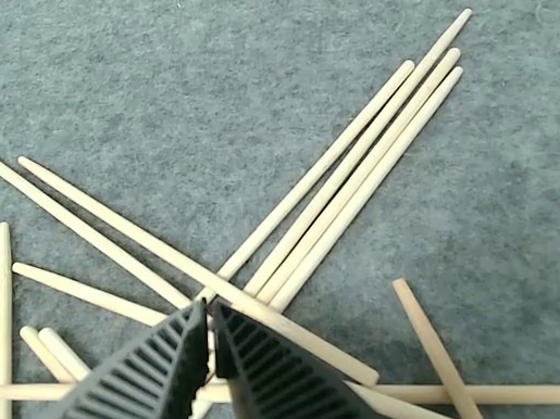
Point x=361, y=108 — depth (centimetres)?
It's 20.4 cm away.
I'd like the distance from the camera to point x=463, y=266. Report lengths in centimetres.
Estimated at 17.5 cm.
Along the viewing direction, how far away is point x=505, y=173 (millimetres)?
The depth is 190 mm.
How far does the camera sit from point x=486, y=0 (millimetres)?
Point x=486, y=0 sits about 229 mm away.
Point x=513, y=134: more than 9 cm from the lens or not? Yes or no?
yes
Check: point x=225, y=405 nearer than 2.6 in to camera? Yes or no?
no
